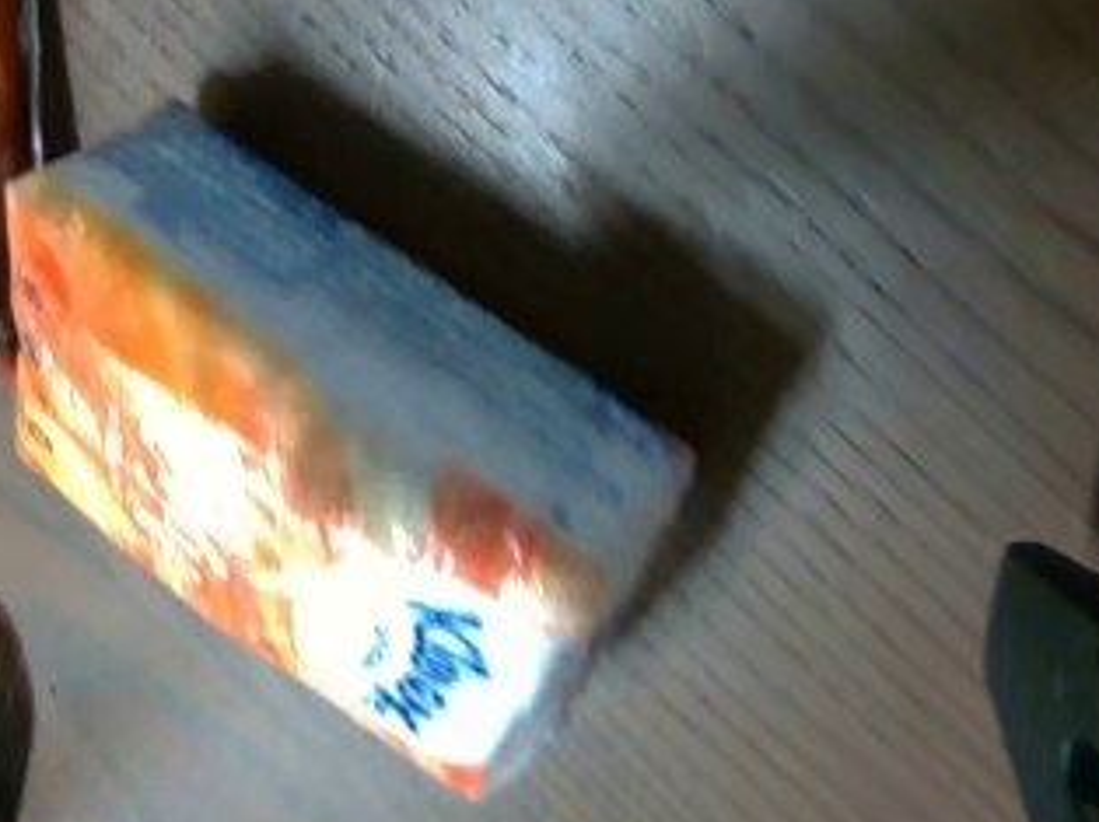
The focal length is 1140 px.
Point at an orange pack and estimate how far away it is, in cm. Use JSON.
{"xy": [390, 491], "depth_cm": 10.8}
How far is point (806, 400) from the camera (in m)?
0.111
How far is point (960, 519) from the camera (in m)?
0.108
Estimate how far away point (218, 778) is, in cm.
21.4
